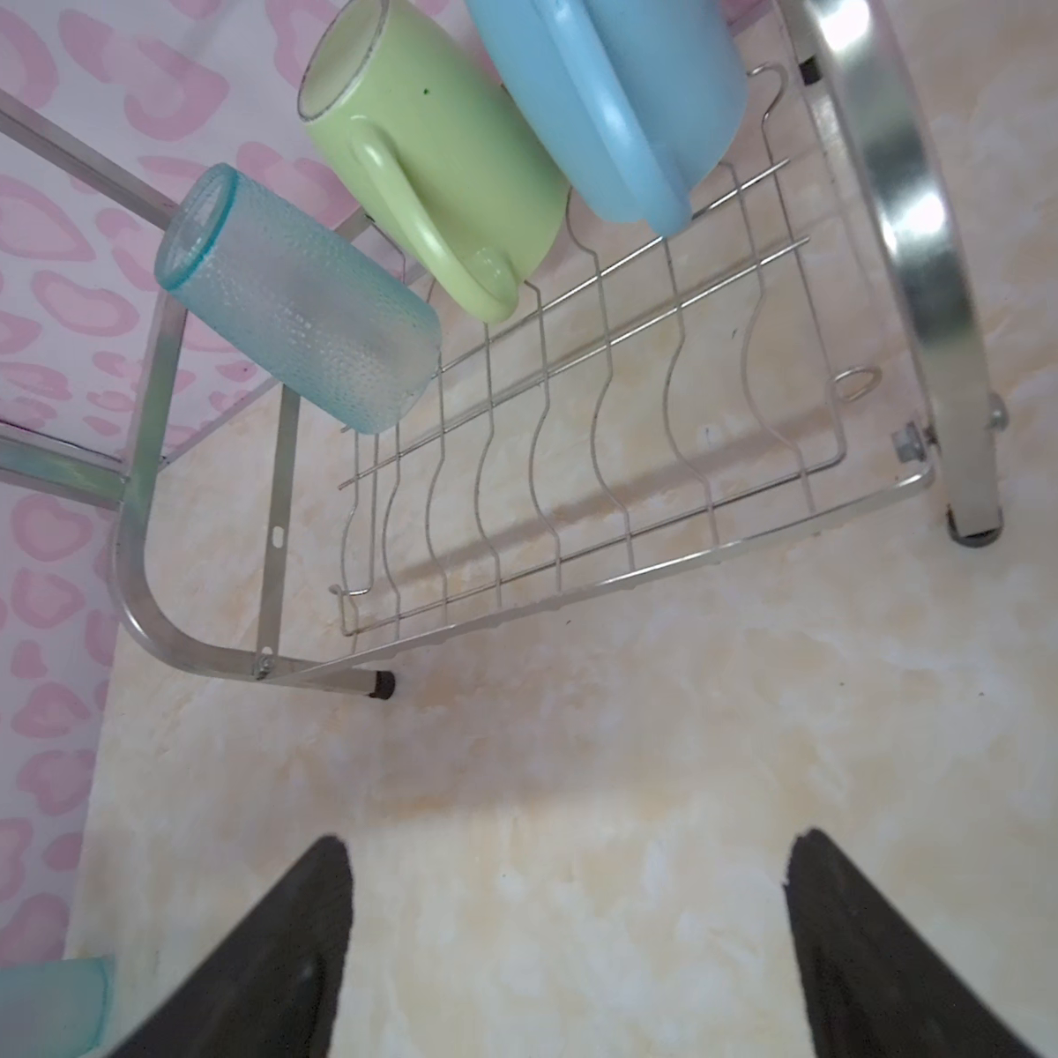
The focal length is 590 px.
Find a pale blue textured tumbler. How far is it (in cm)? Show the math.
Position in the image: (287, 292)
Edges: (255, 361), (343, 240)
Span in the image = sqrt((343 - 255)^2 + (361 - 240)^2) = 150 px
Actual span: about 6.8 cm
Distance from the camera = focal length * actual span / span in the image = 590 * 6.8 / 150 = 26.7 cm
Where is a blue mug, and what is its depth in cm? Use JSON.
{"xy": [622, 75], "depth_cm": 20.0}
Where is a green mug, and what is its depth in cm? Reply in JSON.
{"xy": [435, 152], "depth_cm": 23.8}
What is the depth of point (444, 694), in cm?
33.2
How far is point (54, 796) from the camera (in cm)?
60.0
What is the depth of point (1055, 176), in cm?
22.0
